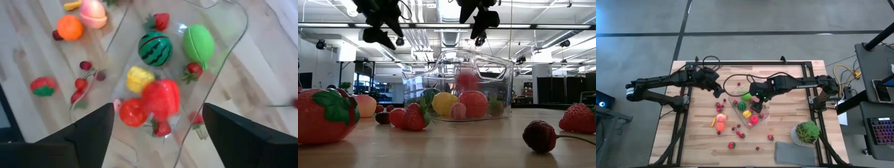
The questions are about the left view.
- Say whether the arm needs to shift left or right to align with the round red tomato located at (133,112).
- Left, judging by the image.
- Side offset from my fingertips to the green fruit located at (198,44)? Answer in inches.
- Close to 2.9 in to the right.
- How far is the larger red fruit located at (160,98) from my fingertips? Answer in inches.
- 5.6 in from the fingertips.
- If the end effector wanted to touch the striped watermelon located at (154,48), how should it shift along each of its own axes? Answer in inches.
- 0.0 in to the left, 0.8 in up and 6.5 in forward in the gripper frame.
- Along the approach direction, how far is the green fruit located at (198,44) past the fingertips? Answer in inches.
- The green fruit located at (198,44): 6.6 in.
- How far does the arm still need to advance before the fingertips are even with the round red tomato located at (133,112)? Answer in inches.
- The round red tomato located at (133,112): 5.6 in.
